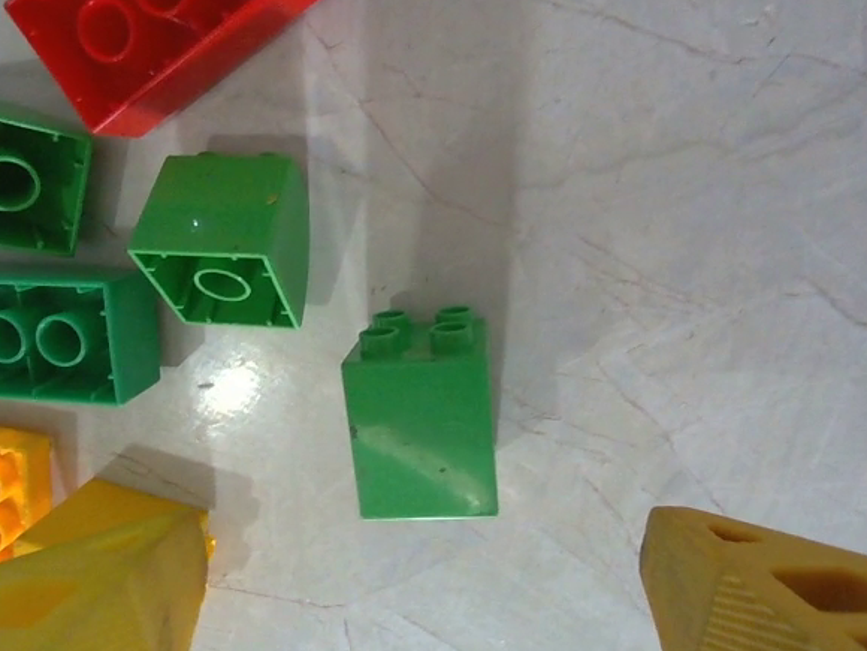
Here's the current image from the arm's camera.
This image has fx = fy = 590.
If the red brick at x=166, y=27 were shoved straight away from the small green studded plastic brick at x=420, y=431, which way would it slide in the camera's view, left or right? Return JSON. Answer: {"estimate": "left"}
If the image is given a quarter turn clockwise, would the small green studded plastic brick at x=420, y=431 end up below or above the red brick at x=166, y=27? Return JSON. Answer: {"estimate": "below"}
